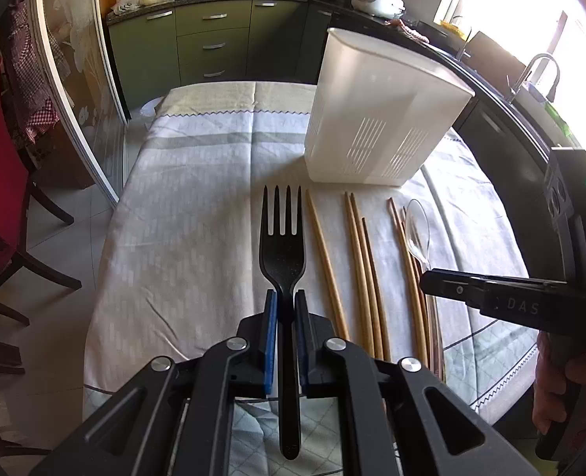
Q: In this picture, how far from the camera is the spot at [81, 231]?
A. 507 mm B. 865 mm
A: B
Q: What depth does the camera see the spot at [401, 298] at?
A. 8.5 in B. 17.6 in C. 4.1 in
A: A
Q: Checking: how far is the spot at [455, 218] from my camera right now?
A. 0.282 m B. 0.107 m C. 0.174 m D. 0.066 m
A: A
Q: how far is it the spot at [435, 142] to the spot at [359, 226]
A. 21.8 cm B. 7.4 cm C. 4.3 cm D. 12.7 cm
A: D
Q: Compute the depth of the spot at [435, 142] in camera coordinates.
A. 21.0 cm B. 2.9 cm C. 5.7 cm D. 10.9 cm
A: A
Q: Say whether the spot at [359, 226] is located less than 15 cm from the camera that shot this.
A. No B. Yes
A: A
